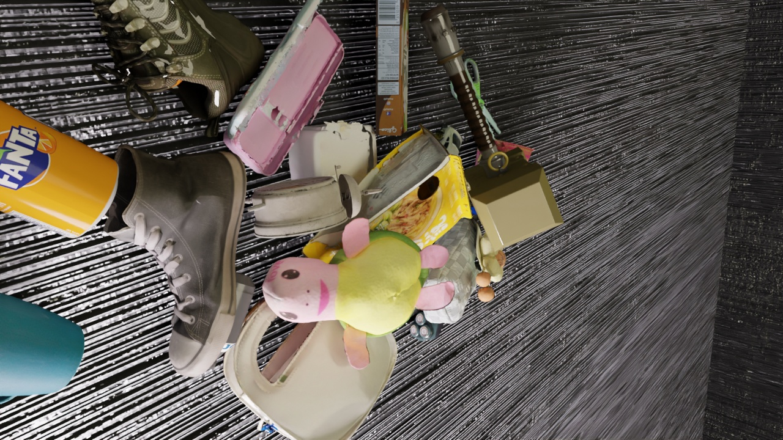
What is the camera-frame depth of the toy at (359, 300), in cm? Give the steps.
Edge pixels: (263, 284), (453, 294)
Actual size across the view: about 23.2 cm
Size in the image = sqrt((453 - 263)^2 + (294 - 284)^2) = 190 px
Focal length: about 560 px
Depth = focal length * actual size / size in the image = 560 * 23.2 / 190 = 68.4 cm
